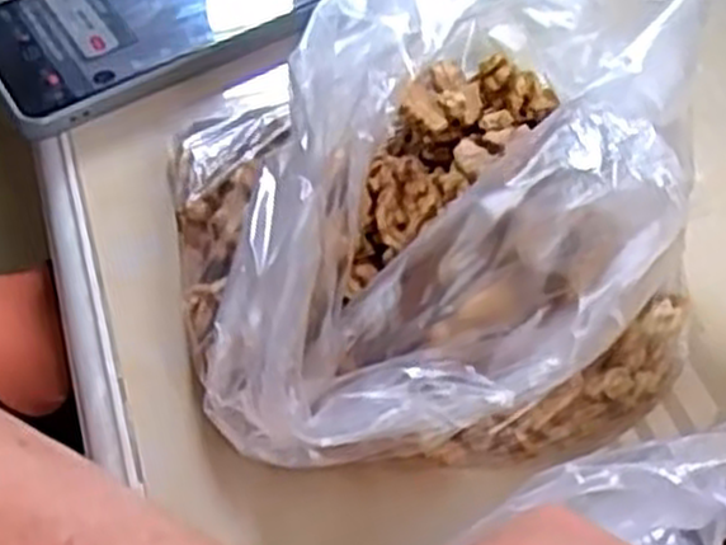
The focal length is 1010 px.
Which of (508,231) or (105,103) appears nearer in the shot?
(508,231)

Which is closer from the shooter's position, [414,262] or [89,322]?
[414,262]

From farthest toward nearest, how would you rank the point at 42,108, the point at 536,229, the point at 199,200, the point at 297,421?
the point at 42,108
the point at 199,200
the point at 536,229
the point at 297,421

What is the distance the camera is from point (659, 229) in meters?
0.288

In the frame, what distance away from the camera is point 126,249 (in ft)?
1.122

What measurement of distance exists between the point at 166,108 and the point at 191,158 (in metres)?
0.058

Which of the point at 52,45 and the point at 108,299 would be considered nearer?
the point at 108,299

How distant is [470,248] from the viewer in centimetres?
28.3

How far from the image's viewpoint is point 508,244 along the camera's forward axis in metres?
0.280

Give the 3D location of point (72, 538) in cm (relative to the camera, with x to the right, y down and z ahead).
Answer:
(-6.8, 6.2, 24.1)

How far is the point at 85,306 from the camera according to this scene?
13.38 inches

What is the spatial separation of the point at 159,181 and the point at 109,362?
0.230ft

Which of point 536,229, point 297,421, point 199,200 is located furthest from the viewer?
point 199,200

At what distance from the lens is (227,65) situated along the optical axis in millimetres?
397

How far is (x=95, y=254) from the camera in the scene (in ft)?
1.133

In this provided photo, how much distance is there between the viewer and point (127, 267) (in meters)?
0.338

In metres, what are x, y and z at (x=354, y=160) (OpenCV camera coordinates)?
(-0.002, -0.032, 0.287)

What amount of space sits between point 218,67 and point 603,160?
178 mm

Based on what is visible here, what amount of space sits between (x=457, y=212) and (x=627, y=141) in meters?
0.051

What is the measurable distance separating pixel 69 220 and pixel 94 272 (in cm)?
2.7

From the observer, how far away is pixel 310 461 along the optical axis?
0.915ft

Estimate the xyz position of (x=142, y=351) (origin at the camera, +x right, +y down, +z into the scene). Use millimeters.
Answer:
(-69, 24, 318)
